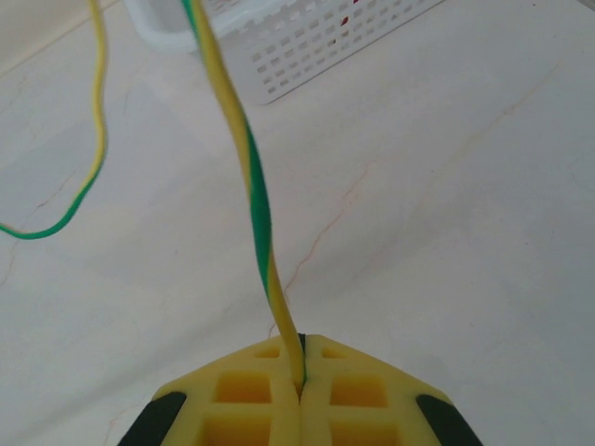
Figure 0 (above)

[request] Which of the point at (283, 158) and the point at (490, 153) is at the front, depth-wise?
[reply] point at (490, 153)
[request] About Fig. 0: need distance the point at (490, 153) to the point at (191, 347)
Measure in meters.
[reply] 0.227
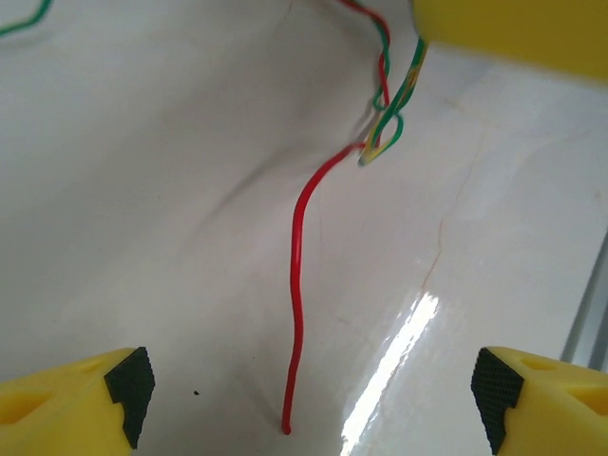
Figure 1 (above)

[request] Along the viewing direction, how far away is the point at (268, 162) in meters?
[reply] 0.172
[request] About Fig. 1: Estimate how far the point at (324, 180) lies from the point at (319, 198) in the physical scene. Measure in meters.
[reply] 0.010
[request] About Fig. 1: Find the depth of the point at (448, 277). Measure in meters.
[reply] 0.177
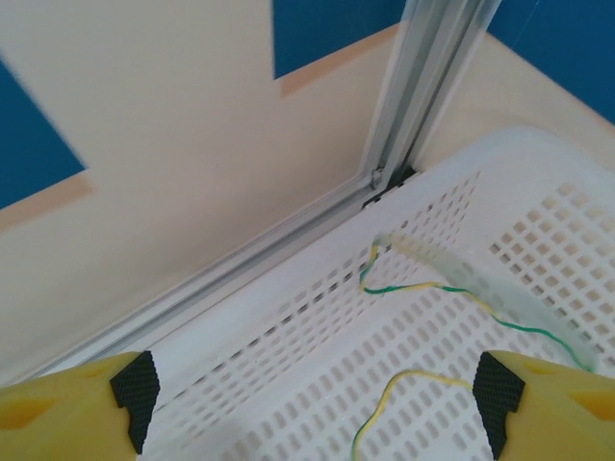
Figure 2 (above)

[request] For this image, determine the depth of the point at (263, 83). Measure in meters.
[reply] 0.201
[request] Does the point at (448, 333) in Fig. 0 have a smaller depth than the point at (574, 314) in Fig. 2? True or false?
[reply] true
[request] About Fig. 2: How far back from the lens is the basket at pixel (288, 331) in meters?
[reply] 0.214
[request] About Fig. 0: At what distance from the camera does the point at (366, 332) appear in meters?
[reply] 0.209
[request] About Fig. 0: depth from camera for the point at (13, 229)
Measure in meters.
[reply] 0.331
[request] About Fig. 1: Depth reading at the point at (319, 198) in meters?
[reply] 0.173
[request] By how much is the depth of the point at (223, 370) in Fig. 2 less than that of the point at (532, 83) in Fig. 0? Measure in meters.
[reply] 0.040
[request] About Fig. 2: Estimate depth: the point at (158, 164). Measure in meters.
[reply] 0.196
